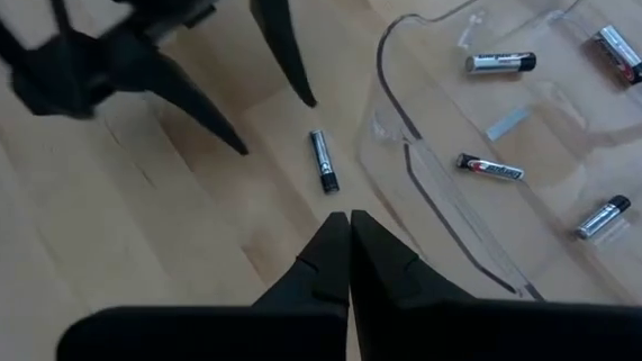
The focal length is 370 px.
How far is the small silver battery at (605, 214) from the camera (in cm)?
25.5
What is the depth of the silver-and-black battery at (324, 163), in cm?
25.3
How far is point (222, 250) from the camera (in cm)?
23.1
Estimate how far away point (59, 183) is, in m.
0.236
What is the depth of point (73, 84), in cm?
17.3
